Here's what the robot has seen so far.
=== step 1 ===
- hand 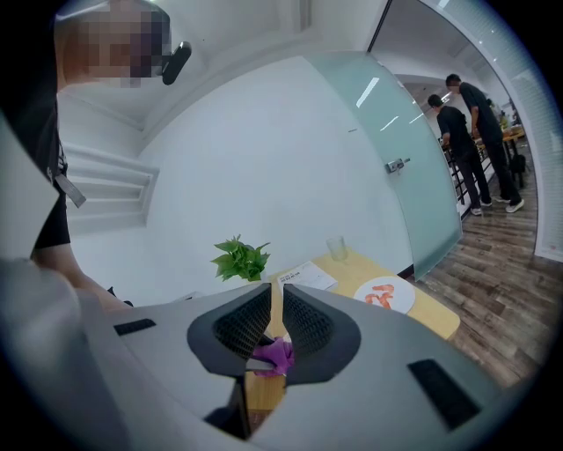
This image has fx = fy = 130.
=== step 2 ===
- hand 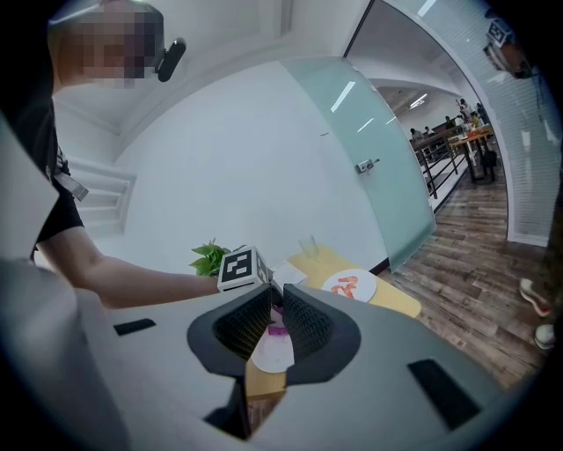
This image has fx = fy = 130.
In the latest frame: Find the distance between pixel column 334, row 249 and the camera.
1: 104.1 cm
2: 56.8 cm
1

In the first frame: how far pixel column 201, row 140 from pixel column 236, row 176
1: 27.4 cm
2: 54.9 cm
2

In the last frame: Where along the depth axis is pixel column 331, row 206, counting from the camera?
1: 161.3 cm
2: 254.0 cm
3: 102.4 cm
3

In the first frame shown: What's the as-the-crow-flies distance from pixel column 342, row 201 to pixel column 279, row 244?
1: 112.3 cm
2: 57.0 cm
2

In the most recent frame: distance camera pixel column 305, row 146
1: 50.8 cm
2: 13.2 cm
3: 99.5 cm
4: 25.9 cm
3

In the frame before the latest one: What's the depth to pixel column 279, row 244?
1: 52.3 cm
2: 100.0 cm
2

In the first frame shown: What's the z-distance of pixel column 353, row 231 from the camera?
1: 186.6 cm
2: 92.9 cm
2

